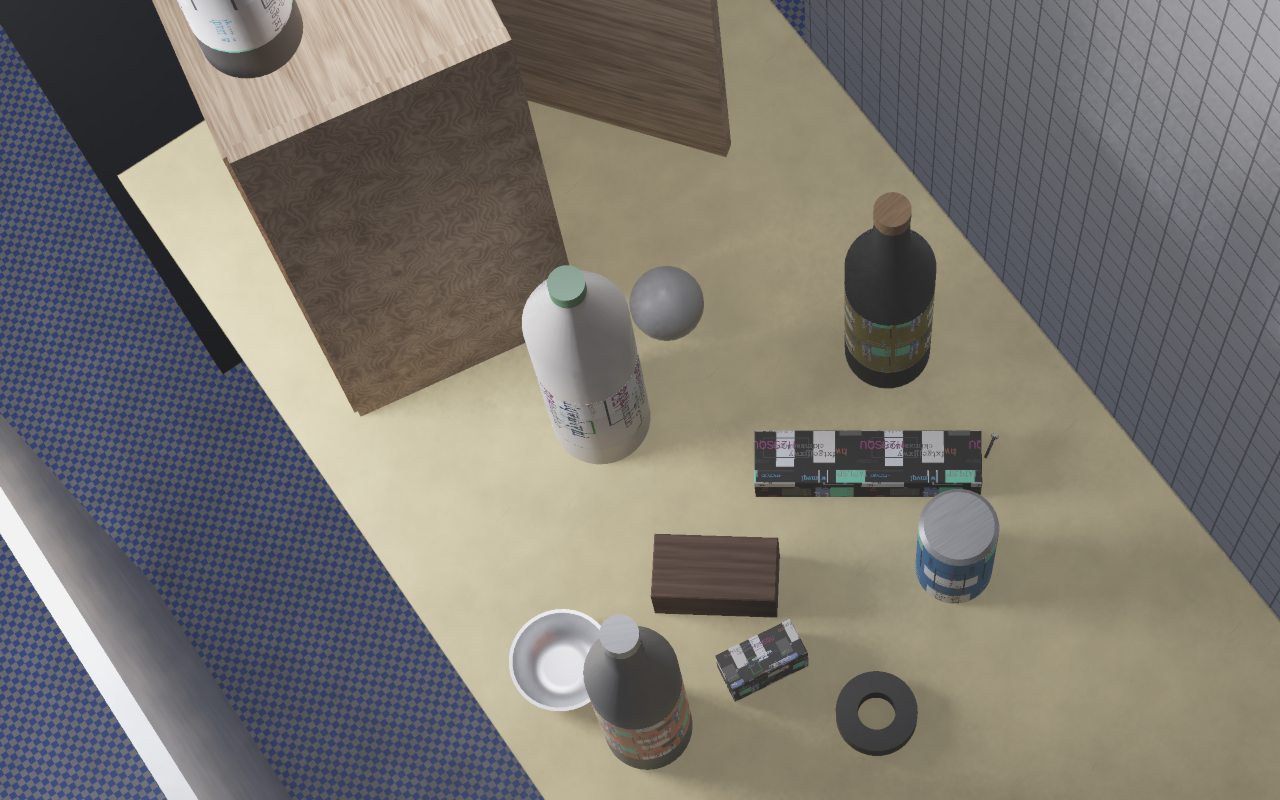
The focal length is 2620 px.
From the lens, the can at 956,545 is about 2.14 metres away.
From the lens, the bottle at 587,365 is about 2.10 metres away.
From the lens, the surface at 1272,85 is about 2.09 metres away.
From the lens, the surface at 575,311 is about 2.06 metres away.
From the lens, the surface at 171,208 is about 2.44 metres away.
